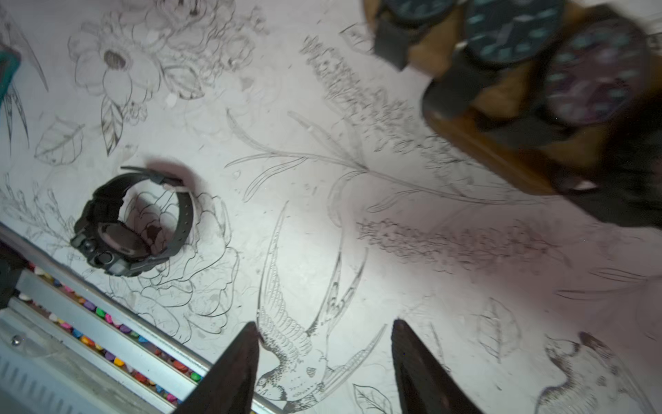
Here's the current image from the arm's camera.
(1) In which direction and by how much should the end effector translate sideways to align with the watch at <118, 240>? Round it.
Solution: 0.17 m to the left, more or less.
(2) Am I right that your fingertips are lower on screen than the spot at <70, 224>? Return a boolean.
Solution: True.
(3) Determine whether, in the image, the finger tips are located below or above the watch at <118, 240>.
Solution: The finger tips appear below the watch at <118, 240> in the image.
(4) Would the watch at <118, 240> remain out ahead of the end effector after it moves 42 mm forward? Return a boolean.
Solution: True
